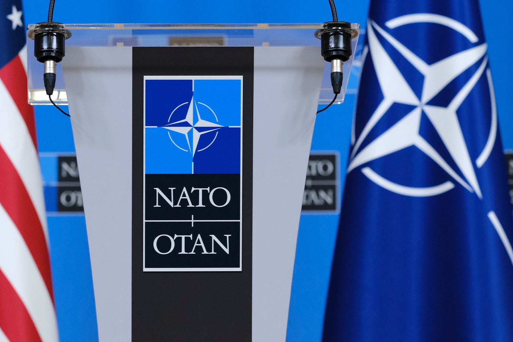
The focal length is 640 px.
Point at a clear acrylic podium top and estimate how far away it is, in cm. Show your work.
Location: (185, 39)
Endpoints: (26, 53), (357, 37)
Size in pixels = sqrt((357 - 26)^2 + (53 - 37)^2) = 331 px
Physical size ≈ 61.0 cm
Distance = focal length * physical size / size in pixels = 640 * 61.0 / 331 = 117.9 cm
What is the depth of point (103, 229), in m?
1.181
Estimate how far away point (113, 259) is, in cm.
117.9
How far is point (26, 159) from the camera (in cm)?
153.3
